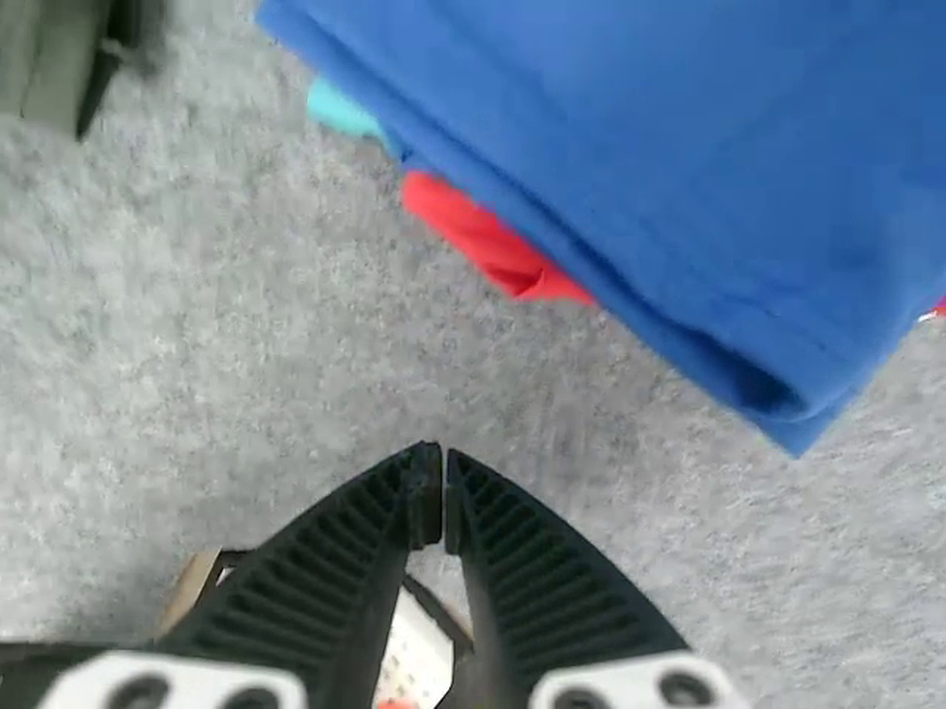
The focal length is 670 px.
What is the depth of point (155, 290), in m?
0.217
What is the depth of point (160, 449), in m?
0.243
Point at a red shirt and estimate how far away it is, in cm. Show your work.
Pixel: (495, 248)
Edges: (405, 176), (552, 297)
Size in pixels = sqrt((552 - 405)^2 + (297 - 176)^2) = 190 px
Actual size ≈ 5.0 cm
Depth = focal length * actual size / size in pixels = 670 * 5.0 / 190 = 17.6 cm
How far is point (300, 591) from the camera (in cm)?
9.1
